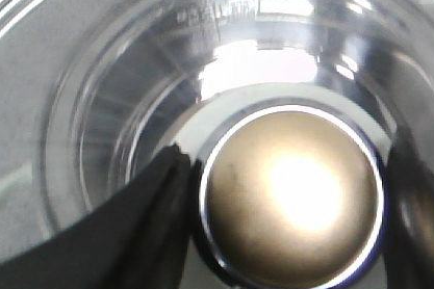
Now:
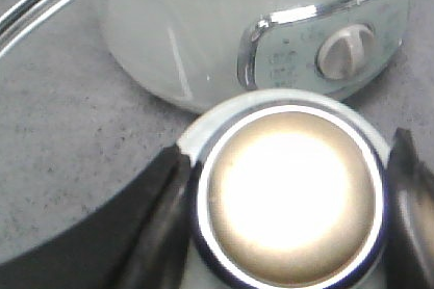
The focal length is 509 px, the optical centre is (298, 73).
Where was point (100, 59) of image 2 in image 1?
hidden
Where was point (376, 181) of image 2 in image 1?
moved
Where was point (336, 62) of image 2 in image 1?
out of view
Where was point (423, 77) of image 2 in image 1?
out of view
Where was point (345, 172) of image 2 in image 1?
moved
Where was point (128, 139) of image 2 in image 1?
out of view
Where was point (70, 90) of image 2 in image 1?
out of view
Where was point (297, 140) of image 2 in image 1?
moved
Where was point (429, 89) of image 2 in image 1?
out of view
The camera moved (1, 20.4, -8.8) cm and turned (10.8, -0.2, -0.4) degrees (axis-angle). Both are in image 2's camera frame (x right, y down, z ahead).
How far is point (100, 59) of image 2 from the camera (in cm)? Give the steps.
Match in image 1: hidden, so can't triangulate
Depth by eye ≈ 41.6 cm
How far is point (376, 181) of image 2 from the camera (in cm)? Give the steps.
Match in image 1: it moved, so can't triangulate
Depth by eye ≈ 11.0 cm
